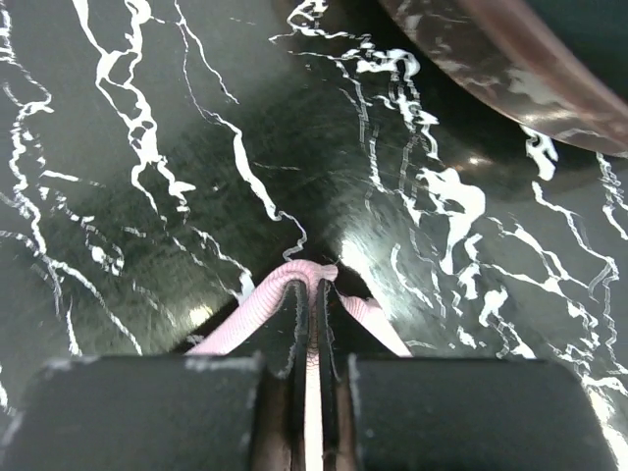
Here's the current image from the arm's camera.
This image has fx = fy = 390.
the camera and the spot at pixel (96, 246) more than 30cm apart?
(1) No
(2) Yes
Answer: (1)
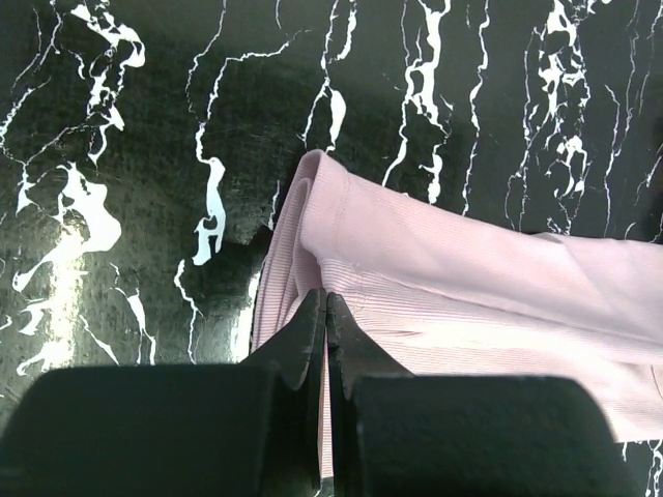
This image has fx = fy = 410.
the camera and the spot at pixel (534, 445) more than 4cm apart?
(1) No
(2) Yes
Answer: (1)
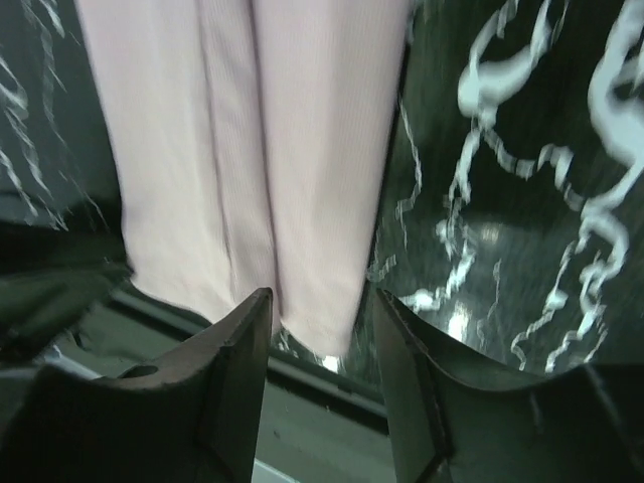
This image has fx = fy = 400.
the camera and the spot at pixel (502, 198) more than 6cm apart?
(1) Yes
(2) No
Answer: (1)
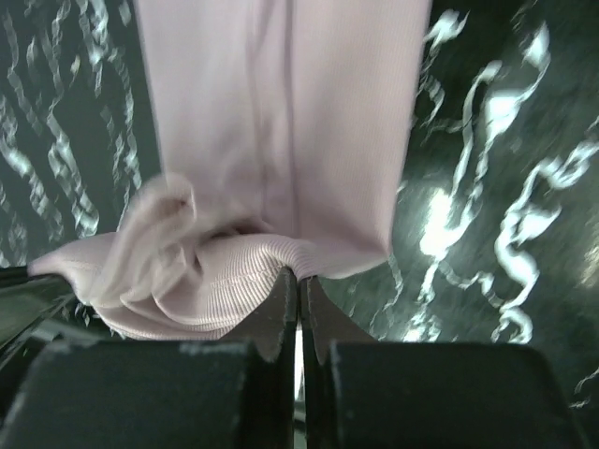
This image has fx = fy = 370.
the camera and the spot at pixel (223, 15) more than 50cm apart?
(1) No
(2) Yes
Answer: (1)
